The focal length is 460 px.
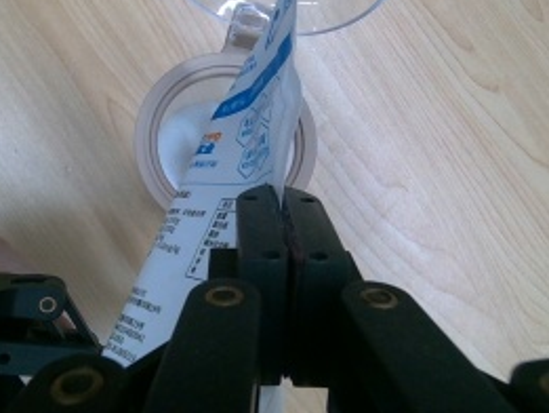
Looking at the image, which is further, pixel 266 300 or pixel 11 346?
pixel 11 346

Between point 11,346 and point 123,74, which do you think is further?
point 123,74

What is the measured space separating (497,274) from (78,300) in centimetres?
27.7

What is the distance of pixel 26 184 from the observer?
26.4 cm

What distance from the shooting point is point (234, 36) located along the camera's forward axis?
19.5 centimetres

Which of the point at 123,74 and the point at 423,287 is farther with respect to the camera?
the point at 423,287

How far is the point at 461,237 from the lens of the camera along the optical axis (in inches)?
12.62

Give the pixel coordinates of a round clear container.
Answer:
(160, 135)

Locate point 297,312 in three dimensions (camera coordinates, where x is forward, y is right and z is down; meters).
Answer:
(0.084, 0.004, 0.019)

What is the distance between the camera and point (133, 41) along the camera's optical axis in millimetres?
279

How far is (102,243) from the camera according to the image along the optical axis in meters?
0.27

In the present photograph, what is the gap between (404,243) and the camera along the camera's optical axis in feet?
1.02

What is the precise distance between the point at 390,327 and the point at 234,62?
15.5 cm

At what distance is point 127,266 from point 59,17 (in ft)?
0.52

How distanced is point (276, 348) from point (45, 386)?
0.141 feet

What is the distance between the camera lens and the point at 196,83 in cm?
19.7

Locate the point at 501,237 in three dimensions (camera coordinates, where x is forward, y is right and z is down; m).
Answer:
(0.327, 0.155, 0.021)

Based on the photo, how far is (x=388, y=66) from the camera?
1.023 feet

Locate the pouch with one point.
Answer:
[255,91]
